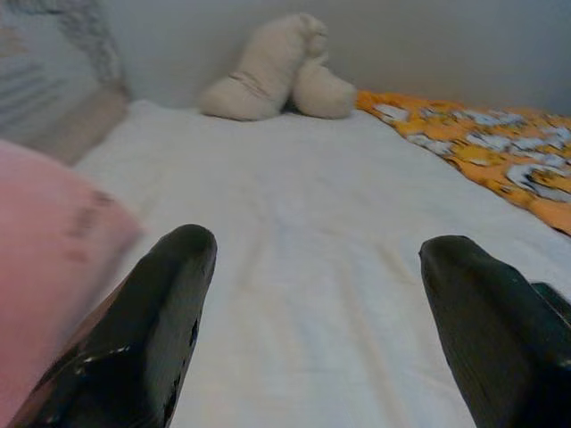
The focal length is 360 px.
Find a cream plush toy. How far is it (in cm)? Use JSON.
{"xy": [272, 71], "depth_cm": 101.8}
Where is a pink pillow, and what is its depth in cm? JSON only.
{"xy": [45, 259], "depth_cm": 27.2}
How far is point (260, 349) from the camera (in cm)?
31.8
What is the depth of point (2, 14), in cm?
58.1
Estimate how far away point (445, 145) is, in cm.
88.4
